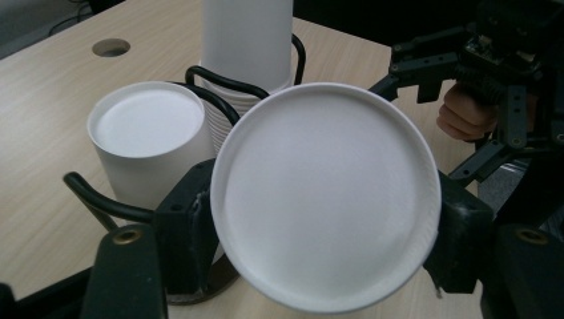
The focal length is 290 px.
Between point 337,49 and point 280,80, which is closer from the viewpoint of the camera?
point 280,80

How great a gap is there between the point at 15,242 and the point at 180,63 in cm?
27.8

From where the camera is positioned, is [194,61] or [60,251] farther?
[194,61]

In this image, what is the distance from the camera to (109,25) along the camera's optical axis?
44.3 cm

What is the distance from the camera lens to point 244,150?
75 millimetres

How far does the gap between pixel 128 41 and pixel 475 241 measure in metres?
0.487

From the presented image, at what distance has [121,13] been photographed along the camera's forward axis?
46.9cm

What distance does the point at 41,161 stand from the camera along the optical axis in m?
0.280

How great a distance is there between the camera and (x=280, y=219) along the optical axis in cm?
7.5

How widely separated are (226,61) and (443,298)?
0.259 meters

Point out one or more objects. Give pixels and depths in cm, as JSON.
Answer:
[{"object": "white cup", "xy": [325, 196], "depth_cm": 7.4}]

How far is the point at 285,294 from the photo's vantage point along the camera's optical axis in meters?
0.073

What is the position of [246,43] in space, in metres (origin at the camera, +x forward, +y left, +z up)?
(0.180, 0.022, 0.073)

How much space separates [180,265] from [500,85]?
232 mm

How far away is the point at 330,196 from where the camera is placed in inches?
2.92

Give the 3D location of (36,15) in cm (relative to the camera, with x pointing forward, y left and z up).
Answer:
(146.2, 125.3, 73.7)

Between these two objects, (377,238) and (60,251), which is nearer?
(377,238)

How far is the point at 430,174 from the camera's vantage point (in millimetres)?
73
